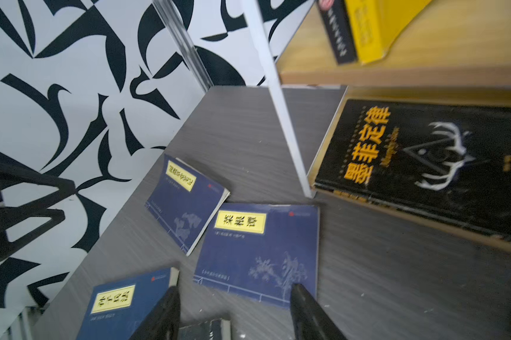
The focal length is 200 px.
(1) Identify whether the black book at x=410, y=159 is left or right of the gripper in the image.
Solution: right
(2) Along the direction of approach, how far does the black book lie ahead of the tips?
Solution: 0.156 m
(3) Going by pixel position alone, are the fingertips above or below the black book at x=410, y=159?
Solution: below
